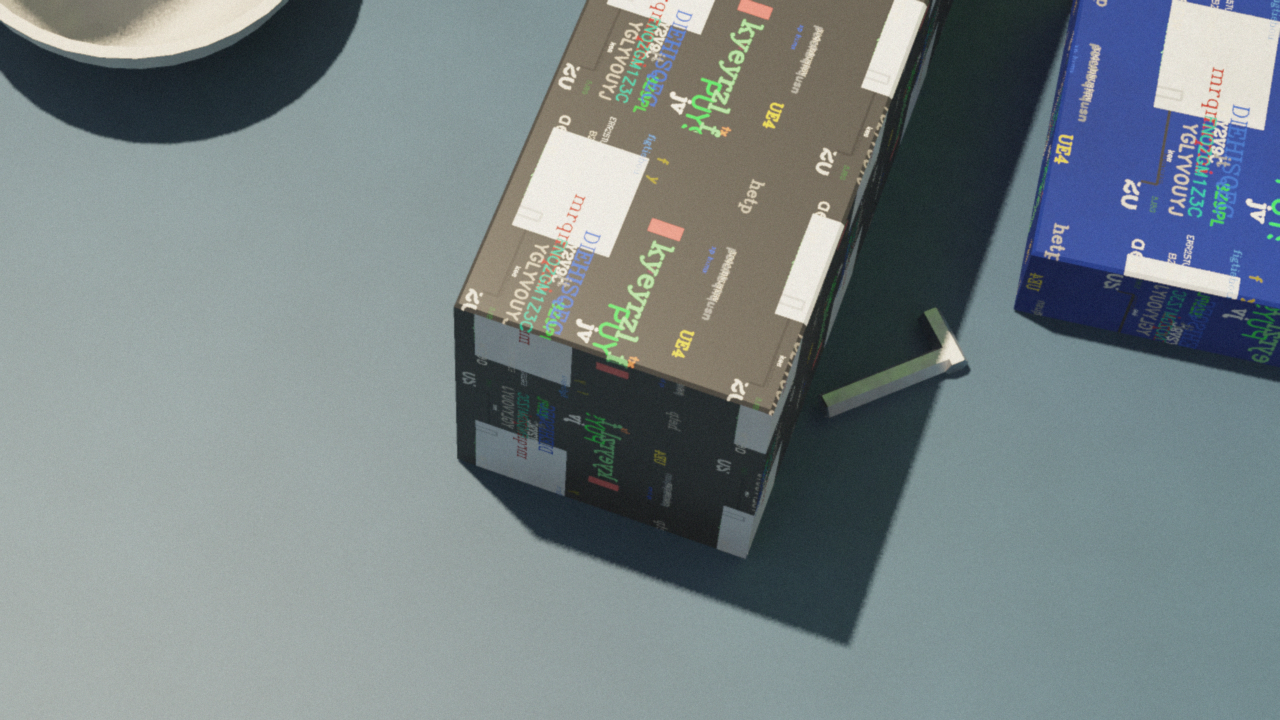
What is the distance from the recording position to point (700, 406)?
65.6 cm

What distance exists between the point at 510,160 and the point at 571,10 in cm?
4.4

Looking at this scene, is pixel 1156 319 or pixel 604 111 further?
pixel 1156 319

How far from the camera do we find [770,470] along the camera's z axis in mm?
698

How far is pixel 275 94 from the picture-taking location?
764 millimetres

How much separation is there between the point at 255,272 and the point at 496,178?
0.201 feet

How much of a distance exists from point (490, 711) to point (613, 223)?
0.114m

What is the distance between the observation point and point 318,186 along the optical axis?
754 mm

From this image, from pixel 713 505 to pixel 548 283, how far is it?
2.78 inches

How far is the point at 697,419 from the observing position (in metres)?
0.662

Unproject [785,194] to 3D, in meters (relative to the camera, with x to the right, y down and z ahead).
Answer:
(0.030, -0.035, 0.669)

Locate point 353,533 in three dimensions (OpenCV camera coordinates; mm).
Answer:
(-64, 39, 716)

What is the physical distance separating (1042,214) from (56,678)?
24.3cm

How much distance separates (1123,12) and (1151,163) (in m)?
0.041

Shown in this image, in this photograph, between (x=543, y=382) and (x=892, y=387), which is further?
(x=892, y=387)

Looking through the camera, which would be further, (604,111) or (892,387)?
(892,387)

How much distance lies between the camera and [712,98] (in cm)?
67.9

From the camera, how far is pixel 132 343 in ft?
2.409

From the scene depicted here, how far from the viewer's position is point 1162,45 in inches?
29.40

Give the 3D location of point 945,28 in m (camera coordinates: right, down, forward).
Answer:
(0.074, -0.081, 0.780)

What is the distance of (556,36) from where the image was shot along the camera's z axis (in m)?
0.775
